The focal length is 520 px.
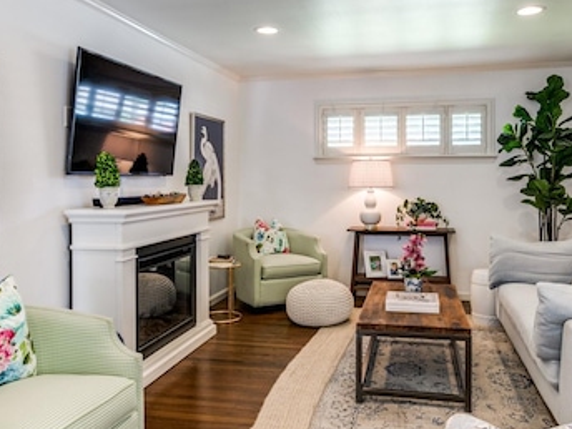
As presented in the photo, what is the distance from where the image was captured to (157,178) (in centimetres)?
411

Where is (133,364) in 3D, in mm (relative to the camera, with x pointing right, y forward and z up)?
(-636, 2288, -624)

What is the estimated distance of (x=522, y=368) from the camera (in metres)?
3.39

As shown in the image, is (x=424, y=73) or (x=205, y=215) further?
(x=424, y=73)

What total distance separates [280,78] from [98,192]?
298cm

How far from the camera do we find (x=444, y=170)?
5.32 metres

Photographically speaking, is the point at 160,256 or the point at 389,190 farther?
the point at 389,190

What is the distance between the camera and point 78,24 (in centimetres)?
316

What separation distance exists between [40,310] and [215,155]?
2994 millimetres

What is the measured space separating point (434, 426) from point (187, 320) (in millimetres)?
1971

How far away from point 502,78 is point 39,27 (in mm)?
4252

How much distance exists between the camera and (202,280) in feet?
13.8

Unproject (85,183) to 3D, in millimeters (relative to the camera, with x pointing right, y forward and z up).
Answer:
(-1268, 3348, 209)

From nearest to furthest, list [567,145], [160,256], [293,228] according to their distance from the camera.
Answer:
[160,256]
[567,145]
[293,228]

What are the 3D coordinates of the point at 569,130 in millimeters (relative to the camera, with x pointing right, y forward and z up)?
(2710, 4723, 806)

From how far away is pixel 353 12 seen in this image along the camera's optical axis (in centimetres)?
334

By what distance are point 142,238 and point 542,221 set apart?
12.2ft

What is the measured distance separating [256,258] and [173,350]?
56.3 inches

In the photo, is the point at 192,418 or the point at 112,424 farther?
the point at 192,418

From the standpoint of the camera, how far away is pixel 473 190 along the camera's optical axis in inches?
207

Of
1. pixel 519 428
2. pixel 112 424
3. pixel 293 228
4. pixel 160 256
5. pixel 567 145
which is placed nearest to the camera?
pixel 112 424

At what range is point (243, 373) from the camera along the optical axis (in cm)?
348

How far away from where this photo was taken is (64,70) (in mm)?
3056
